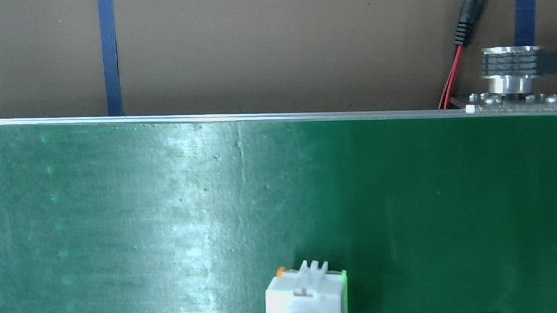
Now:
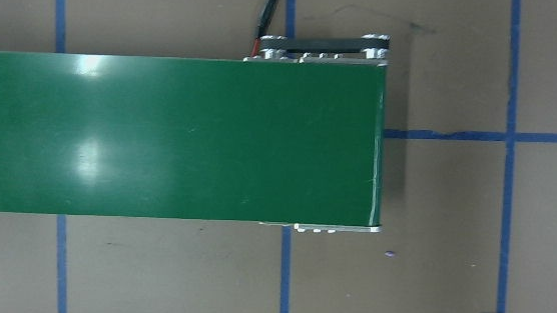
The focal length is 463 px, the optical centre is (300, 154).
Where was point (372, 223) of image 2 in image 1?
out of view
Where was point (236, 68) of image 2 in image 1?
[453, 129]
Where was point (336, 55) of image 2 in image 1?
out of view
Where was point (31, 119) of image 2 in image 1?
[70, 235]
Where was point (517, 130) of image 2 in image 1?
out of view
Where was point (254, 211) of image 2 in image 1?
out of view
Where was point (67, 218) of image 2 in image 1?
out of view
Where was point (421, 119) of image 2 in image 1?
out of view
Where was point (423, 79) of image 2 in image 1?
out of view
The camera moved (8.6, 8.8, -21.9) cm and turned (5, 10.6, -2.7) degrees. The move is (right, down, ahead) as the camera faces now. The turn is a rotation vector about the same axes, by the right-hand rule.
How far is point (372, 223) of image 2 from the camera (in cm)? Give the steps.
In image 1: out of view, so can't triangulate
Depth by eye ≈ 43.3 cm
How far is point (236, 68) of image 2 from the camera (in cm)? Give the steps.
In image 1: (453, 129)
Lens distortion: small
Without the rotation = (453, 129) rotated by (-5, -10.6, 2.7) degrees = (362, 175)
Shift in x = 362 - 236 = 126 px
Pixels from centre = 362 - 300 = 62 px
Depth = (focal length * move right - pixels from centre * move ahead) / shift = (463 * 8.6 - 62 * (-21.9)) / 126 = (3981.8 - (-1357.8)) / 126 = 5339.6 / 126 = 42.4 cm
